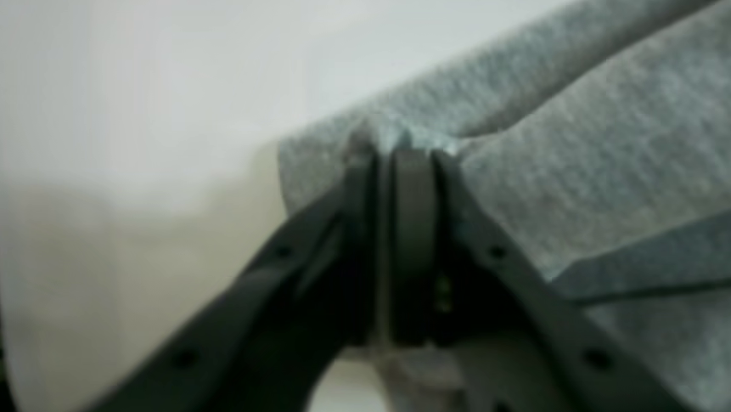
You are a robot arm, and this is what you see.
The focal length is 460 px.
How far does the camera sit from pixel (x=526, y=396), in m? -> 0.068 meters, roughly.
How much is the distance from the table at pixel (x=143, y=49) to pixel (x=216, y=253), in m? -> Approximately 0.103 meters.
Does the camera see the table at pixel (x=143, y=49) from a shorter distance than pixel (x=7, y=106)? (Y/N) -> Y
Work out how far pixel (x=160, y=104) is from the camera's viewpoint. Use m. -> I'd say 0.221 meters.
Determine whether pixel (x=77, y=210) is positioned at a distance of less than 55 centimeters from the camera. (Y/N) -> Y
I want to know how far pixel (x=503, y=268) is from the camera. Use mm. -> 79 millimeters from the camera.
